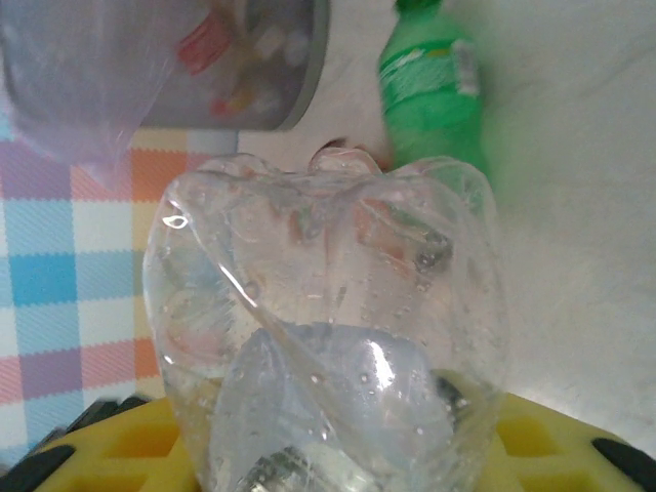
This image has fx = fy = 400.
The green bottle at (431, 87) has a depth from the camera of 22.9 cm.
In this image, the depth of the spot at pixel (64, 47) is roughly 31.5 cm.
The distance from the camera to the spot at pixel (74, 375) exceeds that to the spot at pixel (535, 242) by 47.3 cm.
